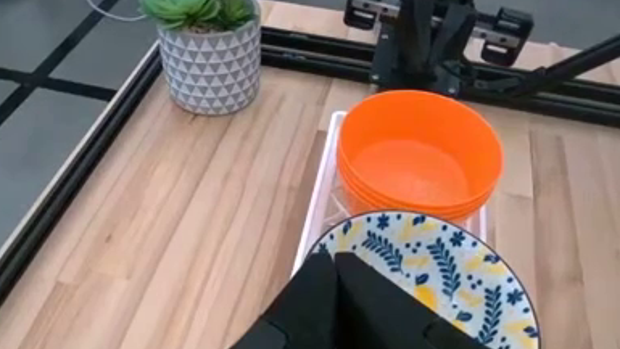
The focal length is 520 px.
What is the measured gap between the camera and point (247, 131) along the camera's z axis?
0.696 m

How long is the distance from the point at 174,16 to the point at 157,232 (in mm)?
259

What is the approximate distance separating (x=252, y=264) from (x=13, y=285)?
0.245 m

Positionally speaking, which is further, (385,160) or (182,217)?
(182,217)

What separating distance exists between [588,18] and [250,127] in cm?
264.4

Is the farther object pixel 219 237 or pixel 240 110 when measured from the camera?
pixel 240 110

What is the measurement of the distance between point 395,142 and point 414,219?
0.149m

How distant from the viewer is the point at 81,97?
2.082 meters

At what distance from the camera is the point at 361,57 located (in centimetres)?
81.2

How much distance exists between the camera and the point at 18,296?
0.509m

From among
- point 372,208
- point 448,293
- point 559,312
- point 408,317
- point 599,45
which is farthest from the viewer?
point 599,45

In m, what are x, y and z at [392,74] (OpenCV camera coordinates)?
(0.115, -0.141, 0.748)

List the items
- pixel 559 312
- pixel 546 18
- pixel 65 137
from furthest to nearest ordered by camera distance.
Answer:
1. pixel 546 18
2. pixel 65 137
3. pixel 559 312

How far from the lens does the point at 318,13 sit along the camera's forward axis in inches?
35.07

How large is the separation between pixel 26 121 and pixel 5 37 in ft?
2.132

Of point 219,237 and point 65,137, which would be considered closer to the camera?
point 219,237

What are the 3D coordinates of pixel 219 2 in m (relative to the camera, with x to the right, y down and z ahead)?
(-0.109, -0.208, 0.630)

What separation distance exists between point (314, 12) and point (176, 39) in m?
0.331

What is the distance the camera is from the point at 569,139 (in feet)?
2.365

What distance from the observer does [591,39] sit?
102.81 inches

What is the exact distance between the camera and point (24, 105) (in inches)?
80.07

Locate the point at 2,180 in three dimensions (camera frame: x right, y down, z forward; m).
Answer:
(-1.069, 0.022, 1.756)

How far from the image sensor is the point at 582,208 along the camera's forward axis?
63.6cm
